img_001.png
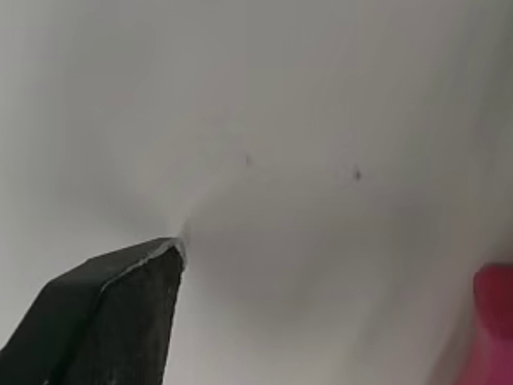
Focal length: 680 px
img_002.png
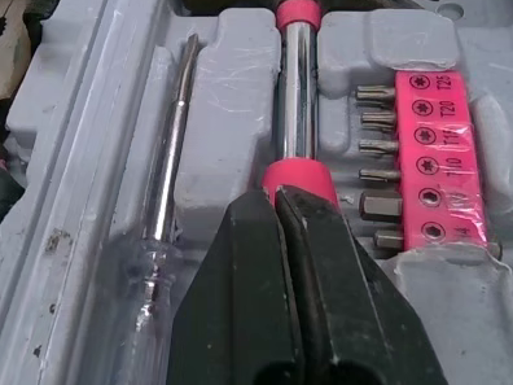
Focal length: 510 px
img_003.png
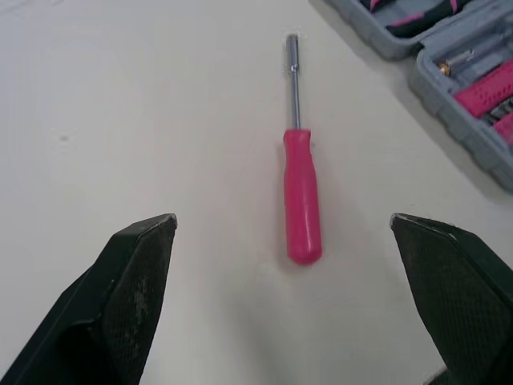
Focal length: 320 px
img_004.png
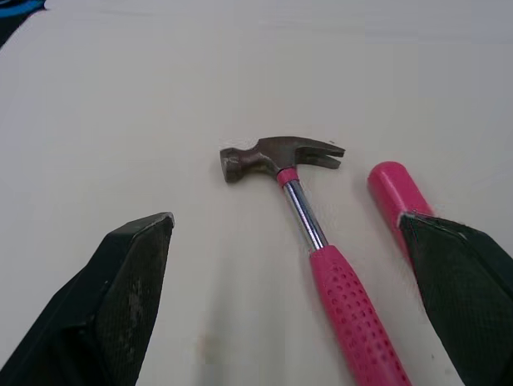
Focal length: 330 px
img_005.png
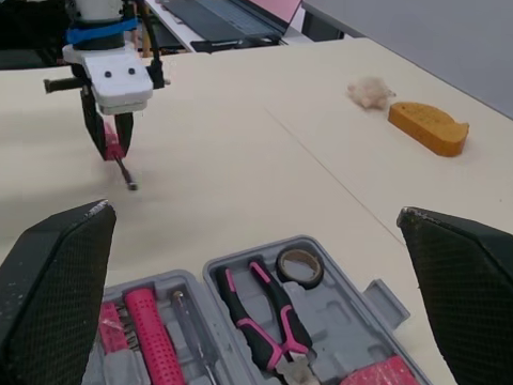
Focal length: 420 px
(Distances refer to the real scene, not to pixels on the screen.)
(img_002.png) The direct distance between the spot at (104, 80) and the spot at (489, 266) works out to four inches.
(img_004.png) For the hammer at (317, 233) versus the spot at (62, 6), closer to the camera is the hammer at (317, 233).
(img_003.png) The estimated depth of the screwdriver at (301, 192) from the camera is eight inches.
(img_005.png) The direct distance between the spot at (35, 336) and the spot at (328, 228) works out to sixteen inches.
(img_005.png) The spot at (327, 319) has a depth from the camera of fourteen inches.
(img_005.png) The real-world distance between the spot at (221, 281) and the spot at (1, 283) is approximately twelve inches.
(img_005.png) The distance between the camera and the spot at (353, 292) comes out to fifteen inches.
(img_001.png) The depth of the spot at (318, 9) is four inches.
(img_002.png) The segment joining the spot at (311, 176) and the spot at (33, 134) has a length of three inches.
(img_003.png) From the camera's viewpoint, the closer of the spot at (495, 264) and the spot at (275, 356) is the spot at (495, 264).
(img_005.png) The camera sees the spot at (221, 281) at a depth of fourteen inches.
